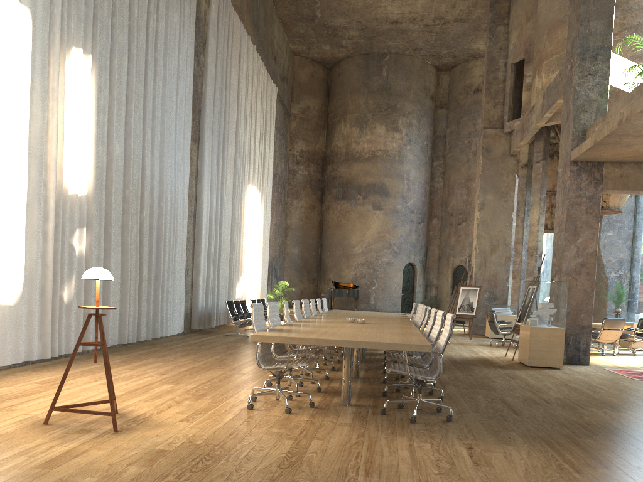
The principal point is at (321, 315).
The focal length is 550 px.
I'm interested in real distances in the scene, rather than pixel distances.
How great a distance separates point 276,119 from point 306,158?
3599 millimetres

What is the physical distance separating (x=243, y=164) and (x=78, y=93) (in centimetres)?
895

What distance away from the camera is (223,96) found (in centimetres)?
1433

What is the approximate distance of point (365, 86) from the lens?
79.0ft

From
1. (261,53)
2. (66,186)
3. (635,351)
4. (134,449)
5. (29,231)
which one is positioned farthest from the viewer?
(261,53)

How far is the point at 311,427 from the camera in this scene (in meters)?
4.77

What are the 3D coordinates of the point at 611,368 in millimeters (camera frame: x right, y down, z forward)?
(5411, 981, 10304)

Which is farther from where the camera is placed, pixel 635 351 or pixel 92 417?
pixel 635 351

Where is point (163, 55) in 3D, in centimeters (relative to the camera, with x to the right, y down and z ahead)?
(-305, -503, 1067)

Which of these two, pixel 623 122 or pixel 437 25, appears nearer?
pixel 623 122

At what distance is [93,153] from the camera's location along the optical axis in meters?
8.31

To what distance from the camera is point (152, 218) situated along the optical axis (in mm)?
10498

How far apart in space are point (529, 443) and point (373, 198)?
20.5m

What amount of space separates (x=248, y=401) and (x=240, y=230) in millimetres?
11949

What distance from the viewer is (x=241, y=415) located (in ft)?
16.7

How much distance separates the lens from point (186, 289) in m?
13.0

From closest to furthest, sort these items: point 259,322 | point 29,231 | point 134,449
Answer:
point 134,449
point 259,322
point 29,231

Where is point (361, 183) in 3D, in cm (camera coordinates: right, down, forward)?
(175, -580, 2424)

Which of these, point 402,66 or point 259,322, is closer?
point 259,322

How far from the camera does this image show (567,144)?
34.8 feet

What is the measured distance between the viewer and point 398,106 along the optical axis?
24.0 m

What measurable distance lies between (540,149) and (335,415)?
46.0 feet

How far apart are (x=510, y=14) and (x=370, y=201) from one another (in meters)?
9.11
